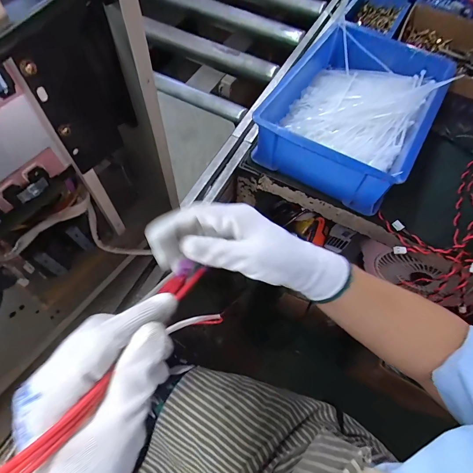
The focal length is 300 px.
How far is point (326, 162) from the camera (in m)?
0.417
